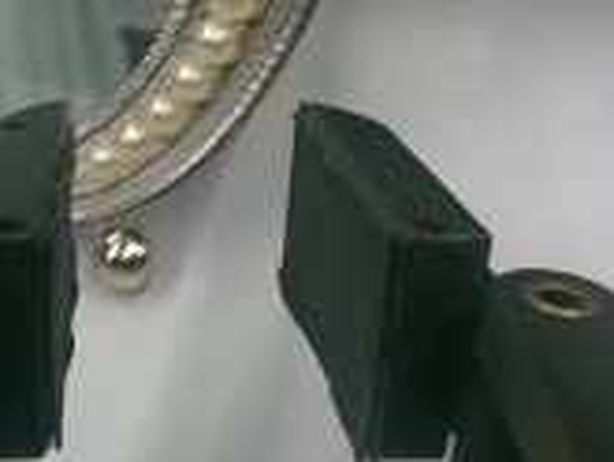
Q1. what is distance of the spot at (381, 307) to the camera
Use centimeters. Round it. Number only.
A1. 8

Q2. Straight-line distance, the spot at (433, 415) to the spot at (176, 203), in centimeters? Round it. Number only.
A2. 9

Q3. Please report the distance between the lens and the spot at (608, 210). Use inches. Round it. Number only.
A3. 6

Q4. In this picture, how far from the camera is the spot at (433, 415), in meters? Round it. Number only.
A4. 0.09

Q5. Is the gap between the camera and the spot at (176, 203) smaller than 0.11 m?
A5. no

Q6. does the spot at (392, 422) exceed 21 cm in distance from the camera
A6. no

